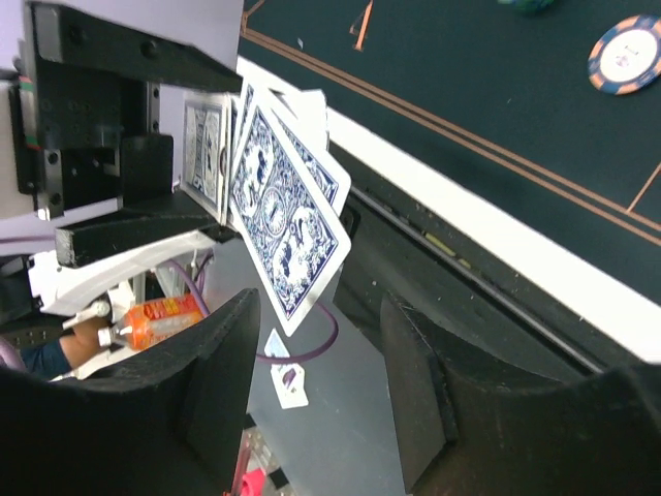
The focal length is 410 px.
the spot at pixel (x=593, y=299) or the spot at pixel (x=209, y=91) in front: spot at pixel (x=209, y=91)
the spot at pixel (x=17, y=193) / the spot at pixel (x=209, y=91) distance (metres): 0.105
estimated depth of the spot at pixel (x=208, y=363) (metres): 0.082
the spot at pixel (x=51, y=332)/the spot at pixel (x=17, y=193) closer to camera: spot at pixel (x=17, y=193)
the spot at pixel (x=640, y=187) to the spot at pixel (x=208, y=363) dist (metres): 0.271
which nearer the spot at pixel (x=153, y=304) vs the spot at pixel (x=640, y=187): spot at pixel (x=640, y=187)
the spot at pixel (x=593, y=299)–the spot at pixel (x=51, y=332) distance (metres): 0.533
